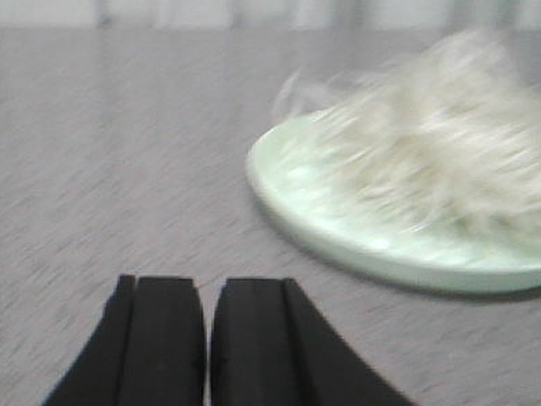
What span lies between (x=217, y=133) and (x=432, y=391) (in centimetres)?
24.8

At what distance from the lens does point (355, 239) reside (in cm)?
33.1

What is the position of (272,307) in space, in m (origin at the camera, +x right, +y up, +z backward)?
(0.000, -0.016, -0.108)

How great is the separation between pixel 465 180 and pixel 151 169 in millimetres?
179

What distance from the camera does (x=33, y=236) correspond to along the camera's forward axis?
1.070ft

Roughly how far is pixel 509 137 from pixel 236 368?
0.27 meters

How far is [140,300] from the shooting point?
105mm

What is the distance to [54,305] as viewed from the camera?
0.28 m

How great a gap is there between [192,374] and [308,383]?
1.5 cm

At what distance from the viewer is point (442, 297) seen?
0.31m

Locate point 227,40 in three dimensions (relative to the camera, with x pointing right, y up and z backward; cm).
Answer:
(-4.3, 16.0, -65.9)

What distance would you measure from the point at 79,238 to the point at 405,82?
0.18 m

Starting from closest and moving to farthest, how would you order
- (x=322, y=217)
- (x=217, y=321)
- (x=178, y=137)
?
1. (x=217, y=321)
2. (x=322, y=217)
3. (x=178, y=137)

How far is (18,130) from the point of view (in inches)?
17.24

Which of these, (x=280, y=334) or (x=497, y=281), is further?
(x=497, y=281)

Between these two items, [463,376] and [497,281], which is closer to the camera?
[463,376]

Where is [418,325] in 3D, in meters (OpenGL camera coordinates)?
(0.061, -0.050, -0.289)

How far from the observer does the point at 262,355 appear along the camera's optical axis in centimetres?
9.6

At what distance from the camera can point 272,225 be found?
1.153ft

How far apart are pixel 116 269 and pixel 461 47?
209mm

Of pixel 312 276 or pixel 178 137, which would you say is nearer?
pixel 312 276

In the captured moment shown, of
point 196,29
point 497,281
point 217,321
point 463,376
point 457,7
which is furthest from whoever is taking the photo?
point 457,7

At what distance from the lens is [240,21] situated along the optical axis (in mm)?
724
